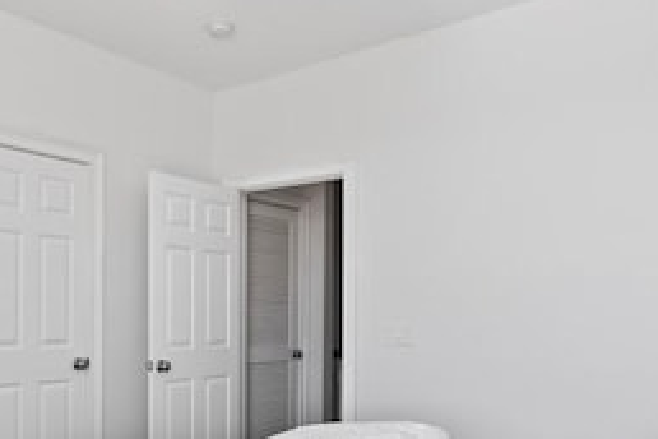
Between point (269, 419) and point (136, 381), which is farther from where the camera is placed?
point (269, 419)

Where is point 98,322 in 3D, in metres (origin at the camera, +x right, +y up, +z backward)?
(-1.27, -0.56, -3.66)

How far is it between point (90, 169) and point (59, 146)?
8.9 inches

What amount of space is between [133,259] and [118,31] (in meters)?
1.21

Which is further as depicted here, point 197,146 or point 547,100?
point 197,146

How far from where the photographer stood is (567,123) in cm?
355

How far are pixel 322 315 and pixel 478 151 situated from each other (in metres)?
2.05

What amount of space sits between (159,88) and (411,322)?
203cm

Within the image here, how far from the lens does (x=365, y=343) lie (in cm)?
386

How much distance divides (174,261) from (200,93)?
1214mm

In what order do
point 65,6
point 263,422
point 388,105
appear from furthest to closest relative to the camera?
point 263,422 → point 388,105 → point 65,6

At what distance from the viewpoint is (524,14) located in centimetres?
370

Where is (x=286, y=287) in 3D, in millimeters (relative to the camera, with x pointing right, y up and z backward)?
(-343, -525, -5298)

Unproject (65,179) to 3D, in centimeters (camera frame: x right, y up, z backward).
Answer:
(-141, 21, -363)

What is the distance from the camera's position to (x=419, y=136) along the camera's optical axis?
12.8 feet

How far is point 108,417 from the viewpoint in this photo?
364 centimetres

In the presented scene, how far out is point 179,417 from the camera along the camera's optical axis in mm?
3868

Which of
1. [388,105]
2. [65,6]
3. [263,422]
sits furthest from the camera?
[263,422]

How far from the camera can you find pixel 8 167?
3355 mm

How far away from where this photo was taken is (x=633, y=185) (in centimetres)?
337

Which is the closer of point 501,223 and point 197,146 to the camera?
point 501,223

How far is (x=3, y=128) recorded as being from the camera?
11.0 feet

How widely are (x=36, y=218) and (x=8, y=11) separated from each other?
1.00 m
